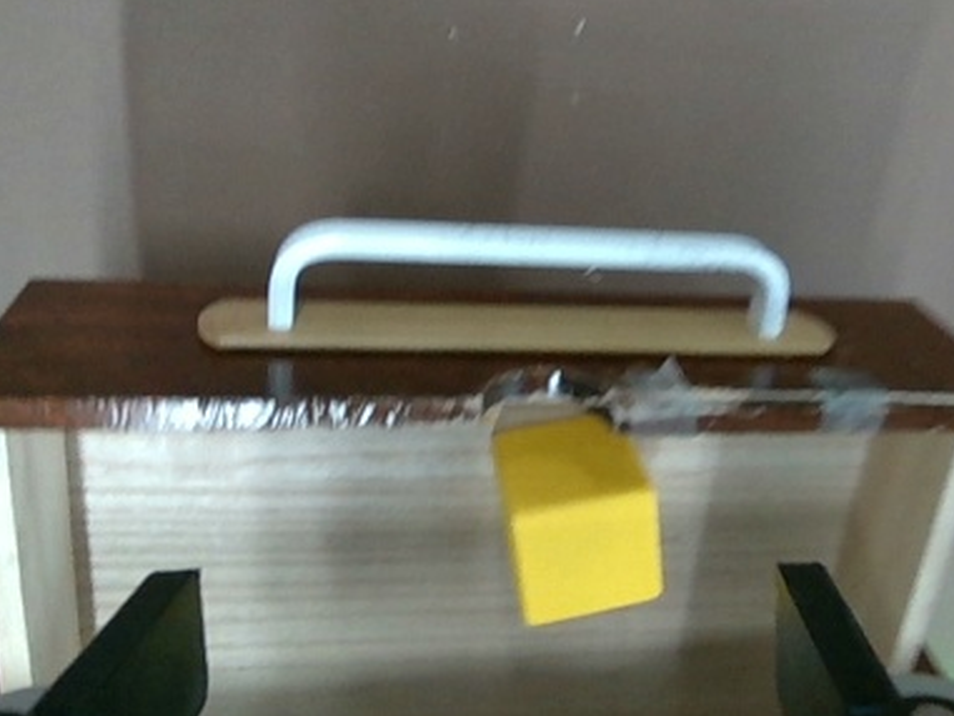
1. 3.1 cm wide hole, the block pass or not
no
